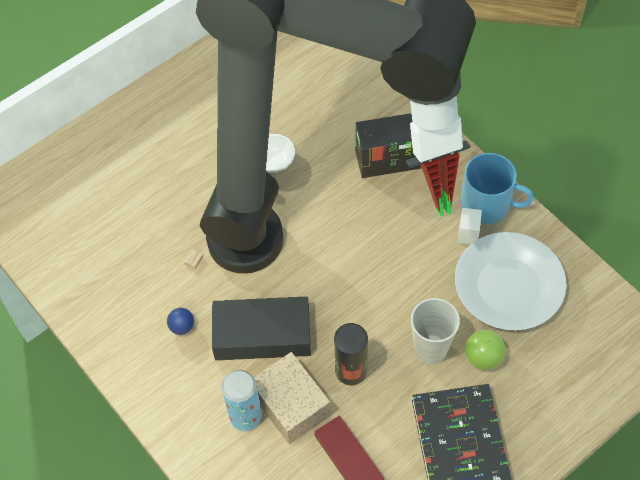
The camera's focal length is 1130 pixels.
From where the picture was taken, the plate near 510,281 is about 195 cm away.
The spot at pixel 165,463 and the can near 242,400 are 19 cm apart.
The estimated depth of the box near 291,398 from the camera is 179 cm.
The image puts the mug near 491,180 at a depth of 204 cm.
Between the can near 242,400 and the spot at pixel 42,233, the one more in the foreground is the can near 242,400.
